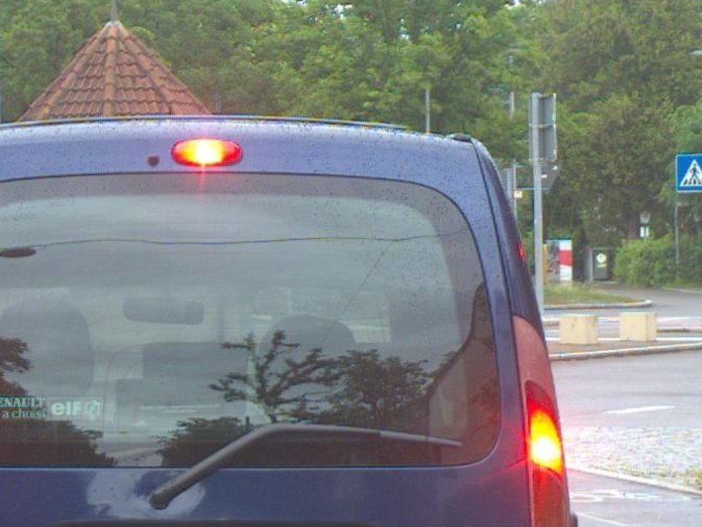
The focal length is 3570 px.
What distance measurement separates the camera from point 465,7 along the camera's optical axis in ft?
262

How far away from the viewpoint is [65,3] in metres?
78.7

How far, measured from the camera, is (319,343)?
7.16 metres

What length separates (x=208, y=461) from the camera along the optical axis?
7.14 m

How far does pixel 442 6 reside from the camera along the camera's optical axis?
78.6m

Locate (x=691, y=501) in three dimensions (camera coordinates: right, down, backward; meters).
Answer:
(2.25, 1.56, -23.63)

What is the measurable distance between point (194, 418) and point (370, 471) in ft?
1.21

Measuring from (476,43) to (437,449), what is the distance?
70777mm

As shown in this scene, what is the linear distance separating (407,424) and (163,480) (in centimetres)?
63

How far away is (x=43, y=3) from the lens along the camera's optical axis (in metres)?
79.9

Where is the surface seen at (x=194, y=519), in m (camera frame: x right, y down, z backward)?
(-0.31, 0.51, -7.12)

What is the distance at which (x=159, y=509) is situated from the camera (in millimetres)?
7040

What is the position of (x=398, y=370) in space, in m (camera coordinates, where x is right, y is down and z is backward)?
(0.10, 0.21, -7.16)

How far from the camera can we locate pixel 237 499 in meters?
7.09

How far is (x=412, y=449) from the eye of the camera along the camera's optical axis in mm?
7210
